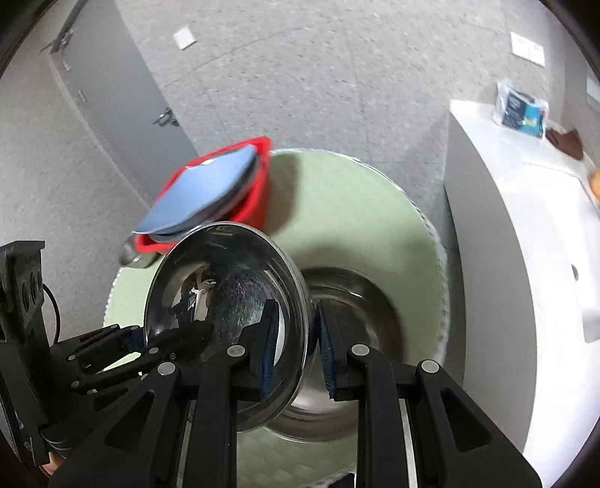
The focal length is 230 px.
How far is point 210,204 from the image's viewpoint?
0.238 m

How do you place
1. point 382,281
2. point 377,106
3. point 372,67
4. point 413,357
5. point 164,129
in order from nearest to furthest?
point 413,357 → point 382,281 → point 372,67 → point 377,106 → point 164,129

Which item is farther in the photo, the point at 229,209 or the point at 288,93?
the point at 288,93

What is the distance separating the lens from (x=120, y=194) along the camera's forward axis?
4.646 feet

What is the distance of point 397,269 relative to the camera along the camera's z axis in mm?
237

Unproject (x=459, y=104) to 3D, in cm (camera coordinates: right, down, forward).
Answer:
(55.2, -48.7, 52.8)

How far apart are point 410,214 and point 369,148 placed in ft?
2.196

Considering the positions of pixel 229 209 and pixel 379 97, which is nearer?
pixel 229 209

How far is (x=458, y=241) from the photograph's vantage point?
663 mm

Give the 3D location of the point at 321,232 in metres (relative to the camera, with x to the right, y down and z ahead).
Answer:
(0.032, -0.022, 0.300)

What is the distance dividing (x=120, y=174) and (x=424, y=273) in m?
2.012

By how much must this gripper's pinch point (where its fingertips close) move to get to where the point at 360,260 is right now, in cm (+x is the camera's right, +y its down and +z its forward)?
(7.2, -2.3, 12.9)

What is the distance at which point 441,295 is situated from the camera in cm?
20.4

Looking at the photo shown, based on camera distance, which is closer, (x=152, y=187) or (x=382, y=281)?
(x=382, y=281)

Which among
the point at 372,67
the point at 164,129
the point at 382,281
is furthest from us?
the point at 164,129

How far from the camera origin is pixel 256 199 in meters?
0.256

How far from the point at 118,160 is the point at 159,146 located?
0.546m

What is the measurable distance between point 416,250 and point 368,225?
2.74 inches

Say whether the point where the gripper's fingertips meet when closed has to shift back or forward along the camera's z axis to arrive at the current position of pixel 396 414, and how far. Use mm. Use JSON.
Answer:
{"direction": "back", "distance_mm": 82}

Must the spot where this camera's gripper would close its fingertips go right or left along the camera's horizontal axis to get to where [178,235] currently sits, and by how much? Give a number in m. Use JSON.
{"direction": "left", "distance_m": 0.143}

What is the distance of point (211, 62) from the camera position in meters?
0.635

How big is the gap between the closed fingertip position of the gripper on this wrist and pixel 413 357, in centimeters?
13.6

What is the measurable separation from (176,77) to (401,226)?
41.16 inches

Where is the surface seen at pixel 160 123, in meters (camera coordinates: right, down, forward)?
(-0.760, -0.700, 1.001)

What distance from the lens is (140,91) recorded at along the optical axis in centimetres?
82.2

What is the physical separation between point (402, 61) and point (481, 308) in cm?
76.3

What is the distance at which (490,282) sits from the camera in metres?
0.401
